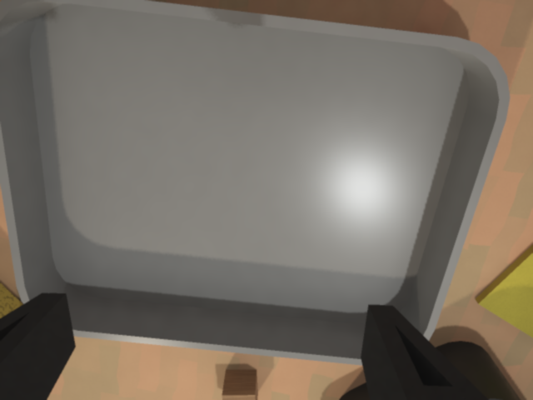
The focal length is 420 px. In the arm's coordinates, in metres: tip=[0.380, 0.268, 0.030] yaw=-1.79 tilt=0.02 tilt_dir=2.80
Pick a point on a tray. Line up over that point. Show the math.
Tray: at (238, 171)
Going straight down, the gripper lands at: (251, 150)
Error right in the image ≈ -0.006 m
Error up in the image ≈ -0.011 m
Image right, in the arm's axes = (cos(yaw), sin(yaw)) = (cos(-1.79), sin(-1.79)) = (-0.217, -0.976)
Image up, in the arm's axes = (-sin(yaw), cos(yaw)) = (0.976, -0.217)
Move = error right × image right + error up × image up = -0.006 × (-0.217, -0.976) + (-0.011) × (0.976, -0.217) = (-0.009, 0.008) m
Target = tip + move = (0.380, 0.268) + (-0.009, 0.008) = (0.371, 0.276) m
Distance to move = √((-0.009)² + 0.008²) = 0.012 m
Already lined up (within 0.02 m)? 0.012 < 0.02, so yes
